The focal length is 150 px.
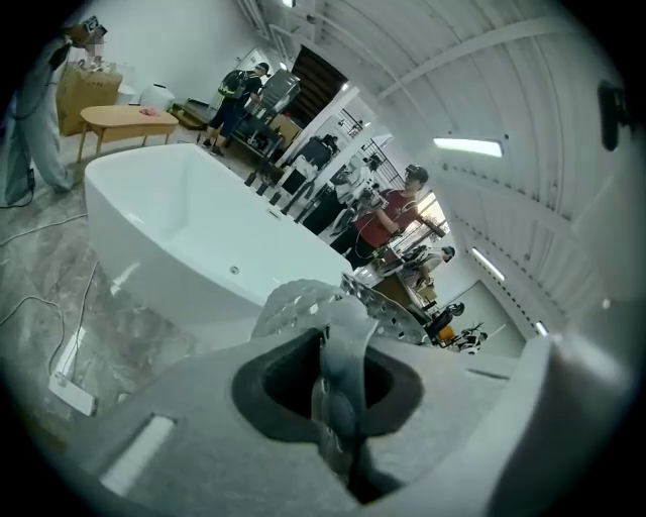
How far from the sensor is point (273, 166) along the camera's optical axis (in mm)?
2886

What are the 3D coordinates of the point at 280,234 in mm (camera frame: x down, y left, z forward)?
(-139, 279, 1012)

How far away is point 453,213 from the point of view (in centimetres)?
374.4

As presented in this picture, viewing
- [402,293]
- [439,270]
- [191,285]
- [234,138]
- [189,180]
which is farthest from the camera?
[439,270]

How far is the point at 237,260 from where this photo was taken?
0.99m

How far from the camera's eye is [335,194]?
84.56 inches

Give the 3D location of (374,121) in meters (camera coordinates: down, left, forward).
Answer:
(-2.786, -1.119, 2.484)

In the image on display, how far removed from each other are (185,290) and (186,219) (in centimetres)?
69.0

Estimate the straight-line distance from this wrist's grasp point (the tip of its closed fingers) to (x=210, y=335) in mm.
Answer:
842

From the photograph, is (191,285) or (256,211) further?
(256,211)

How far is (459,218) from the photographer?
3642 millimetres

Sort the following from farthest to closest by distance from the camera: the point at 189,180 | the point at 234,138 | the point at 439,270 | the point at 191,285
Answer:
the point at 439,270 > the point at 234,138 > the point at 189,180 > the point at 191,285

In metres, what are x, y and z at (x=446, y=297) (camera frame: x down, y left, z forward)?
(1.585, -4.701, 4.686)

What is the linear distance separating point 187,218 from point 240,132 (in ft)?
8.99

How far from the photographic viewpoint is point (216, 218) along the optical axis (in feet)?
2.88

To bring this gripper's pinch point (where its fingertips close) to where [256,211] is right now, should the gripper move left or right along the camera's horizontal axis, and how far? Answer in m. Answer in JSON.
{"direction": "left", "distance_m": 0.423}

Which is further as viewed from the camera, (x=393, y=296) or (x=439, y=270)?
(x=439, y=270)

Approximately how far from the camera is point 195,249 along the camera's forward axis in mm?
877

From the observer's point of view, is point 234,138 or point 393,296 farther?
point 234,138

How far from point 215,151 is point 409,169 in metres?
3.01

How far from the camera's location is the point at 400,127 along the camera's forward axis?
2536 millimetres

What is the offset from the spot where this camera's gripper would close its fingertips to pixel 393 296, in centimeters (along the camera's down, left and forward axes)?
(42.9, -83.3, 154.9)

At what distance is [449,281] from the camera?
4.77 metres

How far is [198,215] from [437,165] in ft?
14.54

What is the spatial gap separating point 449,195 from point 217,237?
5022 millimetres

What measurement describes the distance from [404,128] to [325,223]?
2.90 meters

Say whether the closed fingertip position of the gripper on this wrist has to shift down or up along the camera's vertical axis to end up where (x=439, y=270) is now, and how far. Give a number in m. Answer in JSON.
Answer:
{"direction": "down", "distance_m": 0.538}
